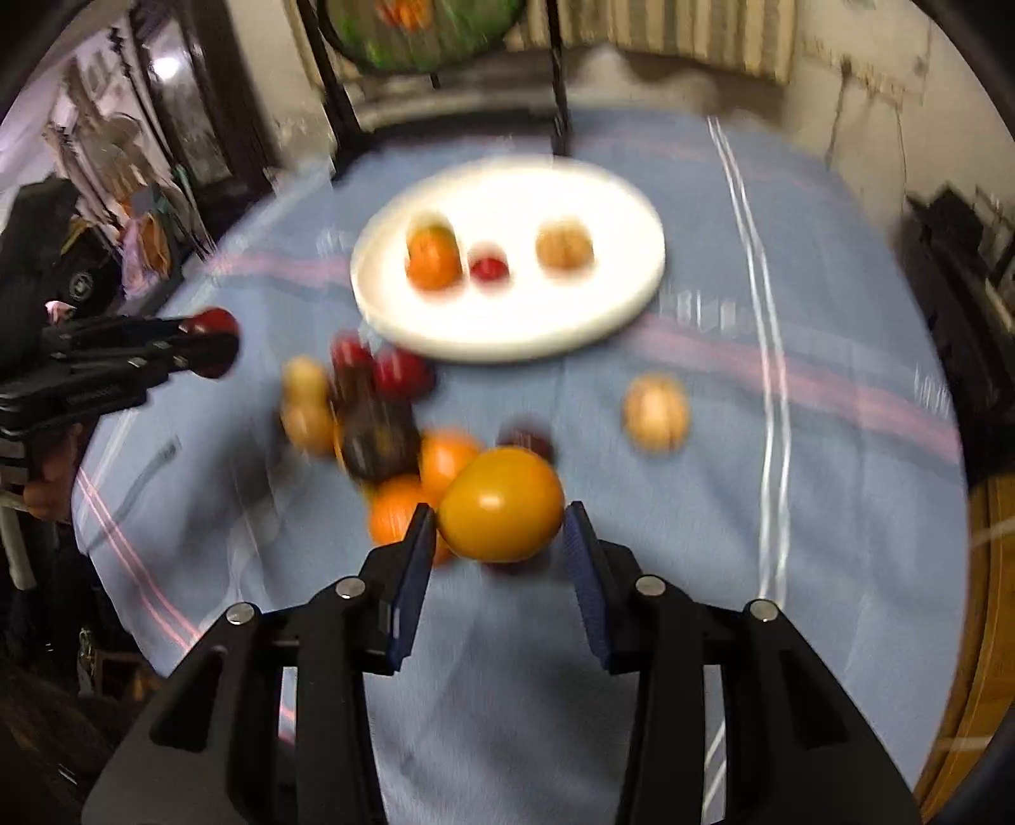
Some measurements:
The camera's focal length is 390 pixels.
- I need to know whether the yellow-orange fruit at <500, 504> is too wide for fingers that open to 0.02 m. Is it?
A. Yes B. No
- A. Yes
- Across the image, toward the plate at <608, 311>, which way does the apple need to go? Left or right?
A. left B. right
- B. right
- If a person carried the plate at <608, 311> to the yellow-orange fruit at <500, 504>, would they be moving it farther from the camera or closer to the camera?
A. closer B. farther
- A. closer
